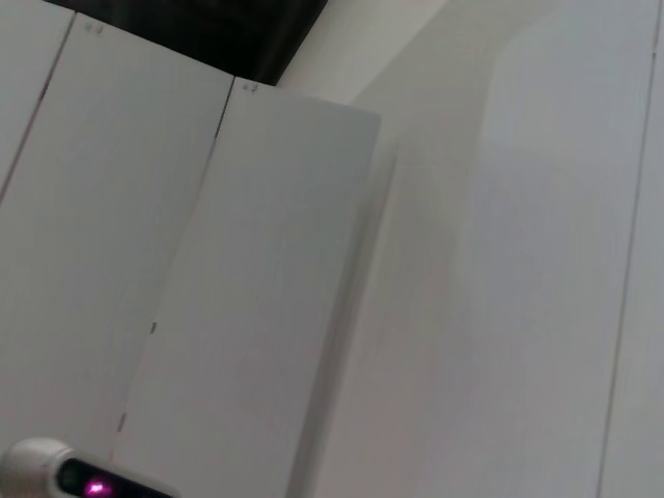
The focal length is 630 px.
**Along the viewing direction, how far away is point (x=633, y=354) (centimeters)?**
57.4

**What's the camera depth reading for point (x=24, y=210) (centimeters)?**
112.4

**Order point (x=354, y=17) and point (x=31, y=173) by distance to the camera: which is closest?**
point (x=31, y=173)

